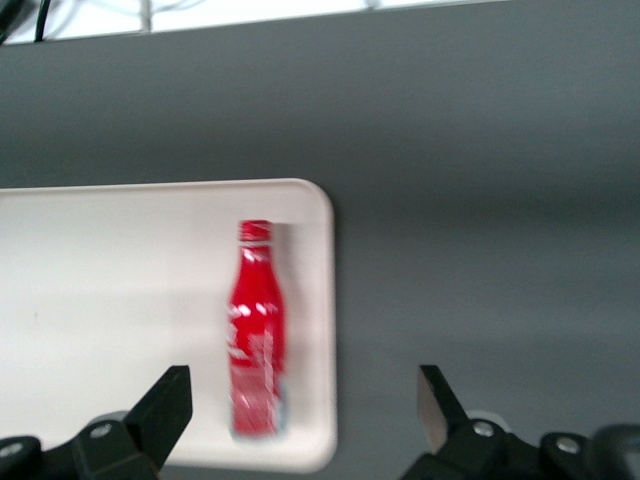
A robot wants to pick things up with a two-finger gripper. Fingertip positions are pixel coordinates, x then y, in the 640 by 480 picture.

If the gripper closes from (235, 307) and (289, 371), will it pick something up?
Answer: No

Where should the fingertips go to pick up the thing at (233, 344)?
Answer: [[226, 327], [297, 329]]

